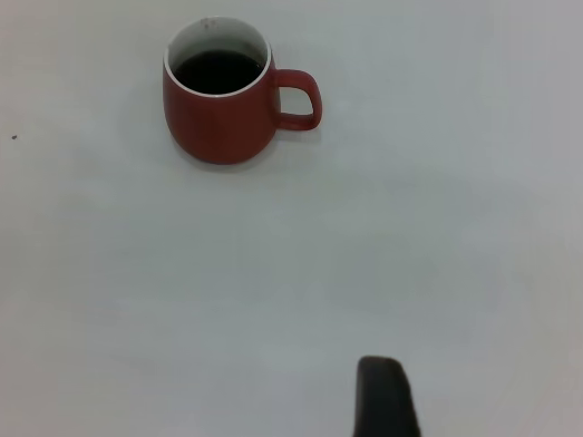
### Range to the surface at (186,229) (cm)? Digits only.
52.6

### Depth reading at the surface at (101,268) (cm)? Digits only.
50.6

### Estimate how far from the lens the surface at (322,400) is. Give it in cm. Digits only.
47.0

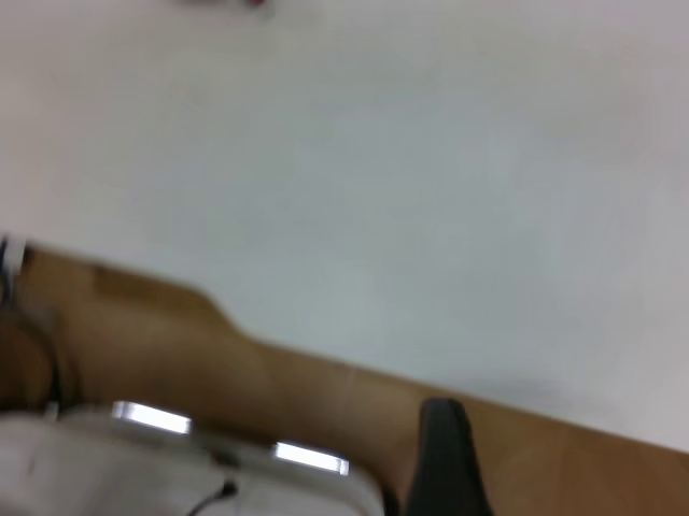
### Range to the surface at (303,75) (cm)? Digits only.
50.2

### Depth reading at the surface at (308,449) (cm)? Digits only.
46.4

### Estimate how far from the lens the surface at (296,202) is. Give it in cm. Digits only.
49.0

